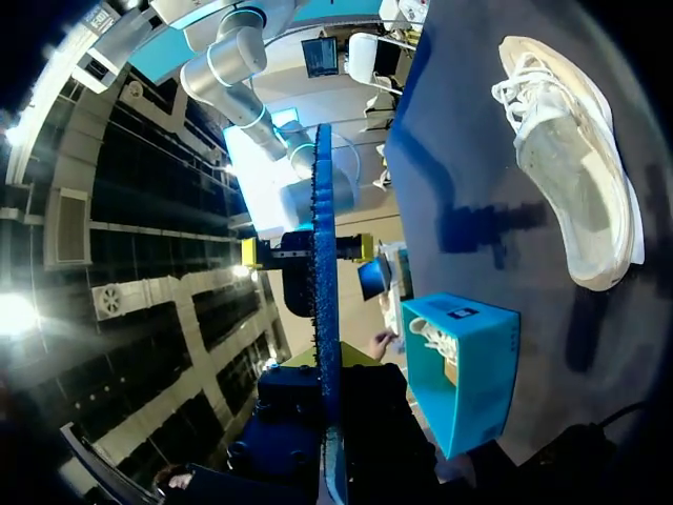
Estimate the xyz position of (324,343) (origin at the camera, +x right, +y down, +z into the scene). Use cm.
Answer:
(-0.3, 2.6, 6.4)

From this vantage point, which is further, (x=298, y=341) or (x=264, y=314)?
(x=264, y=314)

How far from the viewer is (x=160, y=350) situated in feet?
8.290

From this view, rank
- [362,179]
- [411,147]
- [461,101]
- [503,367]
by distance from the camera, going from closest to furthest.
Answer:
[503,367] → [461,101] → [411,147] → [362,179]

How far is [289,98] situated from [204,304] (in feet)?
12.788

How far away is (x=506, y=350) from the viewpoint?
274 mm

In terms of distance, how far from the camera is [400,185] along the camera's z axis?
2.784 ft

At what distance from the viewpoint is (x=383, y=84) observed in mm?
1497

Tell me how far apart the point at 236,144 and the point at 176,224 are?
2827 millimetres

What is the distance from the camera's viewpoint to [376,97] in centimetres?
149.5

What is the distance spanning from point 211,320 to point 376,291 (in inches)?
144.26

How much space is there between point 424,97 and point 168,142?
485.3cm

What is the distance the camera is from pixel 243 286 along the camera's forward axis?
5.203 meters

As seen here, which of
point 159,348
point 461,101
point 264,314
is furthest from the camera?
point 264,314

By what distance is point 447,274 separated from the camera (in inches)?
22.65

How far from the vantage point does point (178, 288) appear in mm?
3256

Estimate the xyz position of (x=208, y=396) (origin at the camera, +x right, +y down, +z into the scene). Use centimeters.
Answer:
(-243.8, 268.5, 319.3)

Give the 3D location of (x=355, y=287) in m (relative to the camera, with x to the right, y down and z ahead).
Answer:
(0.238, 0.332, 2.442)

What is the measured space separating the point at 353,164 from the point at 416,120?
166.2 centimetres

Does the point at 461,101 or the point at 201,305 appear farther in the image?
the point at 201,305

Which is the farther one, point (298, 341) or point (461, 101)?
point (298, 341)

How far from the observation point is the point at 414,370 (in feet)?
2.035

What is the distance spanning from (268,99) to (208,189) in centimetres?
315.0
